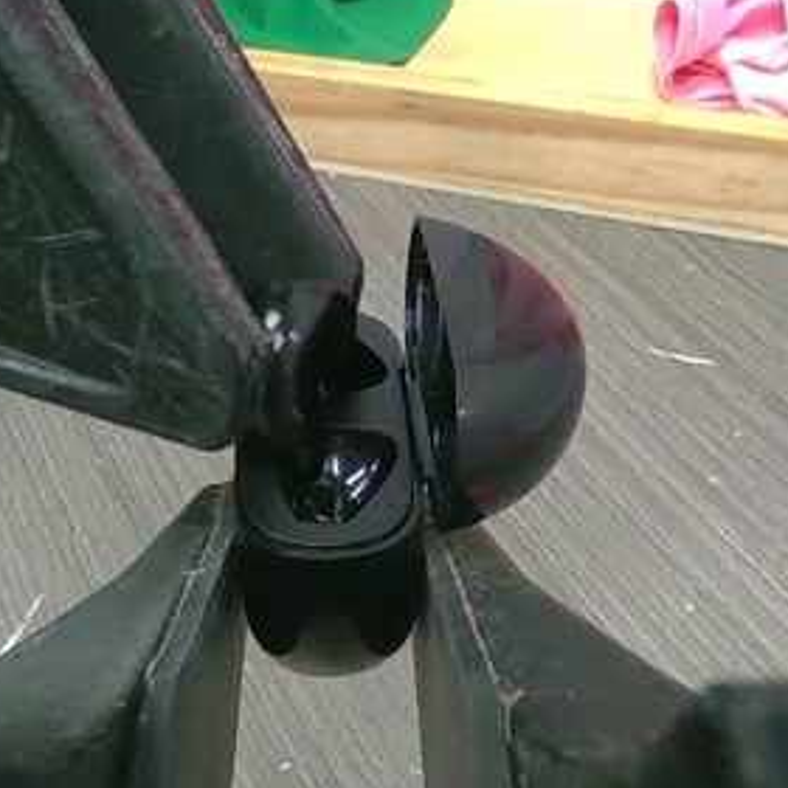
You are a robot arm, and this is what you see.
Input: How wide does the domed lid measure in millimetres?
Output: A grasp on the domed lid requires a jaw opening of about 18 mm.
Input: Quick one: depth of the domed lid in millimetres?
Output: In this image, the depth of the domed lid is roughly 112 mm.
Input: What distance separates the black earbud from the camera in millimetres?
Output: The camera's distance to the black earbud comes out to 121 mm.
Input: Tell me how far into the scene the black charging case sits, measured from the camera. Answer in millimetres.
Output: As far as I can tell, the black charging case is 111 mm from the camera.
